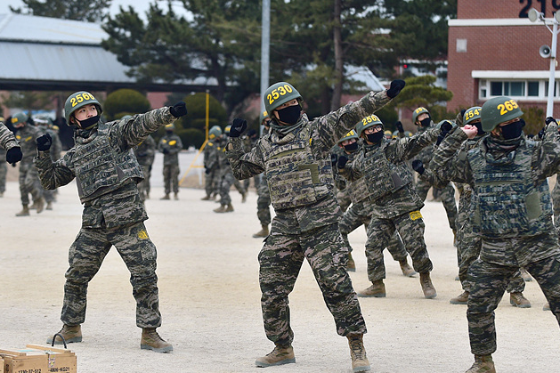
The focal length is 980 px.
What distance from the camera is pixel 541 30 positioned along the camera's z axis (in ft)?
127

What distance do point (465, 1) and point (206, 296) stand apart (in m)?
30.8

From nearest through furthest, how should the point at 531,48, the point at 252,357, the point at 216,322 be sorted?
the point at 252,357 → the point at 216,322 → the point at 531,48

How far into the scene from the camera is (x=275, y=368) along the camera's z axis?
810 cm

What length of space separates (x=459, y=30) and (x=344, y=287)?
34.0 meters

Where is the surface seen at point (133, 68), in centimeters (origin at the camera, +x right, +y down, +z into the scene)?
(-822, -662, 5463)

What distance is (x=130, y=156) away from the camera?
349 inches

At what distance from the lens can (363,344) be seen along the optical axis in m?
8.43

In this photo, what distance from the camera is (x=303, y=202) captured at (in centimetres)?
795

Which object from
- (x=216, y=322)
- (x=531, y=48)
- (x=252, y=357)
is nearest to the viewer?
(x=252, y=357)

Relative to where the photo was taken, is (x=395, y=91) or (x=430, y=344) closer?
(x=395, y=91)

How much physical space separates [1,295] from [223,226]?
967 cm

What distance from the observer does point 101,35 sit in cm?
6440

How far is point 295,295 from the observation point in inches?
472

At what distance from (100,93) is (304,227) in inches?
2082

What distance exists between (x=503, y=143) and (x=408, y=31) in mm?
36474

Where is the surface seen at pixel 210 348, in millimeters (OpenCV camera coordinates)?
(-630, 1469, 8906)

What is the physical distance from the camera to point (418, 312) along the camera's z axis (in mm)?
10931

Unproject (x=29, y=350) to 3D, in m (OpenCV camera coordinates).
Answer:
(-1.78, 1.17, 6.97)

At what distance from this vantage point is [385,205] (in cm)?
1179

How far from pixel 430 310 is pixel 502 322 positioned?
3.51 ft

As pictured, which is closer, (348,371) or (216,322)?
(348,371)

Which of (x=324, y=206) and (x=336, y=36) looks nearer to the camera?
(x=324, y=206)
